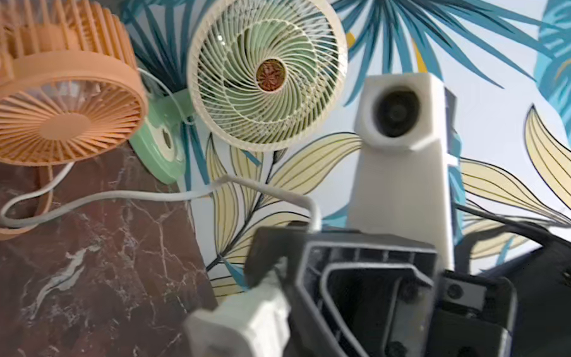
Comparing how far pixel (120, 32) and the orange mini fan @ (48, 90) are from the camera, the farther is pixel (120, 32).
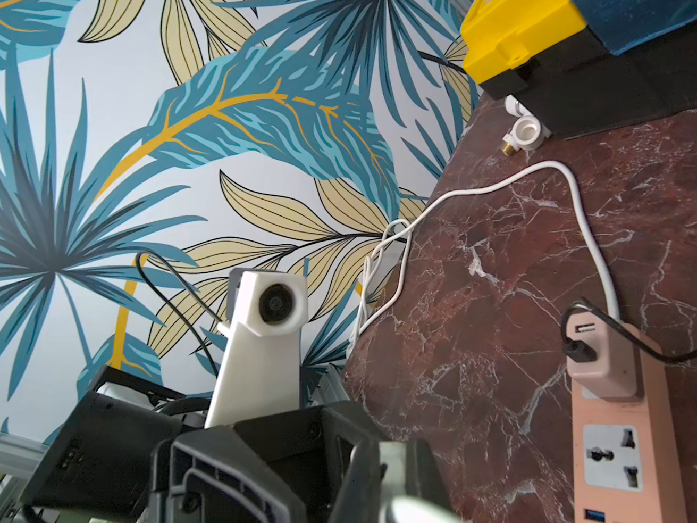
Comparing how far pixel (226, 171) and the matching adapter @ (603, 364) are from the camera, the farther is pixel (226, 171).
